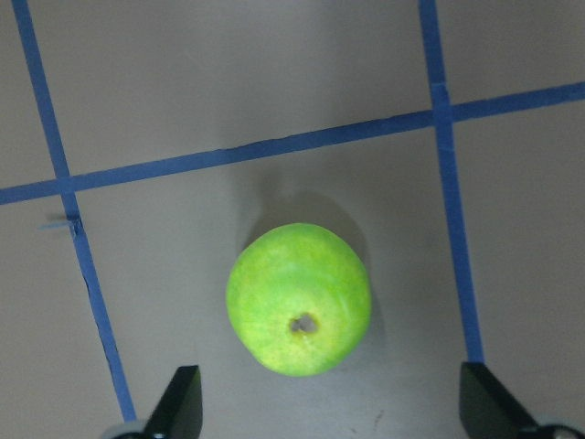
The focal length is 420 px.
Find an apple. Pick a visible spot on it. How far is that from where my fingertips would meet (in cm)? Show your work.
Where the fingertips would meet: pixel (327, 373), depth ≈ 16.0 cm
Apple: pixel (299, 299), depth ≈ 20.5 cm
Forward = object depth - fingertip depth = 20.5 - 16.0 = 4.5 cm
Right of the fingertips ≈ -1.0 cm
Down from the fingertips ≈ -2.0 cm
Straight-line distance = √(forward² + right² + down²) = √(4.5² + (-1.0)² + (-2.0)²) = 5.0 cm
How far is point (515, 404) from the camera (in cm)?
11.6
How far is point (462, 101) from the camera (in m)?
0.240
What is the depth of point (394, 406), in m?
0.277
